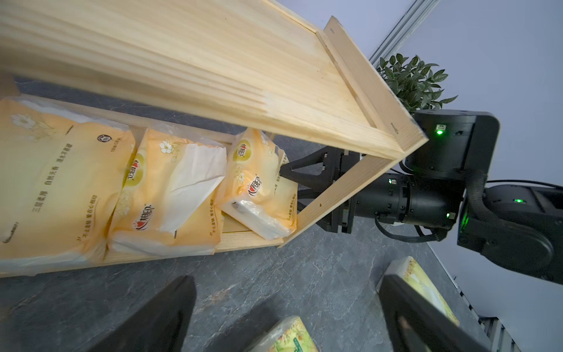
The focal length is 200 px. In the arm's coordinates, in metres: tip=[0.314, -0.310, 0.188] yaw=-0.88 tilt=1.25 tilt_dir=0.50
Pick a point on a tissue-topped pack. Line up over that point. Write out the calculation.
Tissue-topped pack: at (67, 152)
Spot straight below the gripper: (205, 327)
Error right in the image ≈ -0.159 m
Error up in the image ≈ 0.101 m
Image right, in the arm's axes = (cos(yaw), sin(yaw)) = (cos(-0.88), sin(-0.88)) = (0.637, -0.771)
Image up, in the arm's axes = (-sin(yaw), cos(yaw)) = (0.771, 0.637)
Move = error right · image right + error up · image up = -0.159 · (0.637, -0.771) + 0.101 · (0.771, 0.637) = (-0.023, 0.187) m
Target = tip + move = (0.314, -0.310) + (-0.023, 0.187) = (0.291, -0.123) m
Distance to move = √((-0.023)² + 0.187²) = 0.188 m
Lined up before moving (within 0.02 m)? 0.188 ≥ 0.02, so no
